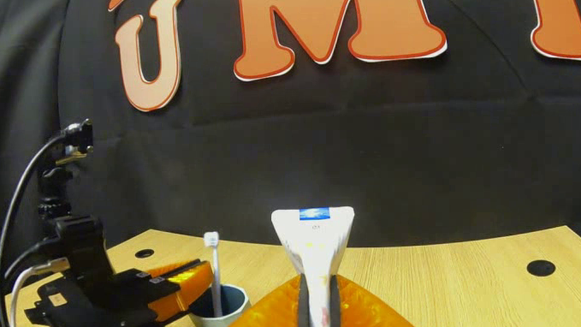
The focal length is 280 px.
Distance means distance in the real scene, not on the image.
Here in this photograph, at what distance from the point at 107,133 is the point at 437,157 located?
87.1 cm

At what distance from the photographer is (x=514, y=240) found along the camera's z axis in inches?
14.02

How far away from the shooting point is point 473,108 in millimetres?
345

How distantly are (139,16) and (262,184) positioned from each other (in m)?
0.596

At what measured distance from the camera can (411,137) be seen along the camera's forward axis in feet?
1.318

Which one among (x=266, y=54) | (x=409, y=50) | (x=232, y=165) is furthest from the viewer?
(x=232, y=165)

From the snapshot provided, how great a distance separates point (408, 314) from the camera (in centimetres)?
27.9

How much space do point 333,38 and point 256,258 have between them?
1.583 feet

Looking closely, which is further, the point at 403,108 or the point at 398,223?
the point at 398,223

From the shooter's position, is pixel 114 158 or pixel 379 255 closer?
pixel 379 255

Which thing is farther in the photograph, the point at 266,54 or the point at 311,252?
the point at 266,54

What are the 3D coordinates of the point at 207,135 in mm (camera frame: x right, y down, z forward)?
(-176, -65, 560)

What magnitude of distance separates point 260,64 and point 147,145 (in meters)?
0.405

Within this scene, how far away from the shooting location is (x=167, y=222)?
72.5 centimetres

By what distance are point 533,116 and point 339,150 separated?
0.343 m

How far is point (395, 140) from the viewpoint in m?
0.414

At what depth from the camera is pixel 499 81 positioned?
1.023 feet

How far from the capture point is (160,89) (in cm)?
57.8

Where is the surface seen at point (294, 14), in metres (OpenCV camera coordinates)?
(0.002, -0.285, 0.401)

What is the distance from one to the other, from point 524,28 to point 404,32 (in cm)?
21.0

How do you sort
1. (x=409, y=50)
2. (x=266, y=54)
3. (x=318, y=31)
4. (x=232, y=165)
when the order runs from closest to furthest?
(x=409, y=50), (x=318, y=31), (x=266, y=54), (x=232, y=165)

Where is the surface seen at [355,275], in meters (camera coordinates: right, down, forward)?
(0.102, 0.208, 0.406)

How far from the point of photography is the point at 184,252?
0.589 meters
